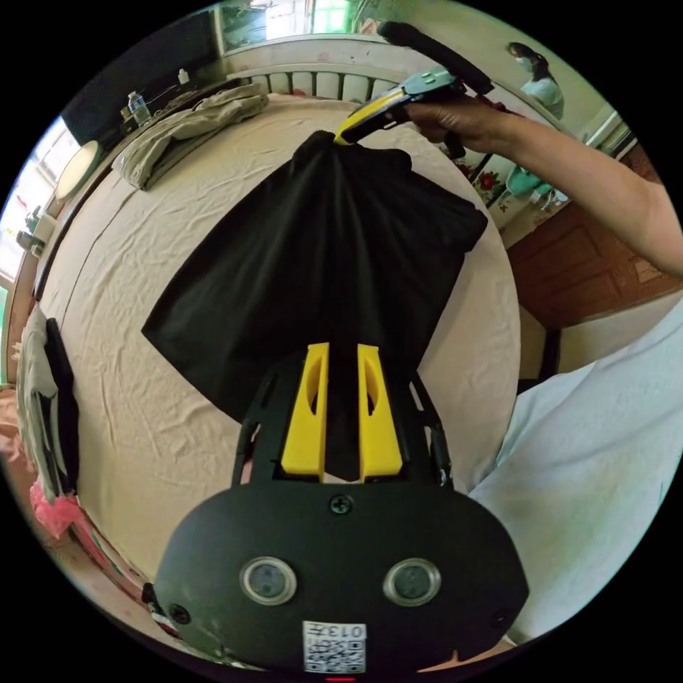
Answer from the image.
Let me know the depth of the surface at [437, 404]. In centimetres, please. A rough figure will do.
20 cm.
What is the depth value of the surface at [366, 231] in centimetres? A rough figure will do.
20 cm.
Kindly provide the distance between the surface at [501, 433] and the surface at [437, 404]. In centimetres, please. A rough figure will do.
12 cm.
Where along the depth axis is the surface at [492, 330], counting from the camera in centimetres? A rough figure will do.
22 cm.
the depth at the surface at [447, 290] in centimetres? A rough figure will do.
20 cm.
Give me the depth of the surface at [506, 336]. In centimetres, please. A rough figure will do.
22 cm.
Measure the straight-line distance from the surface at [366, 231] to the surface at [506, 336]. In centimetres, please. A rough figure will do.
22 cm.
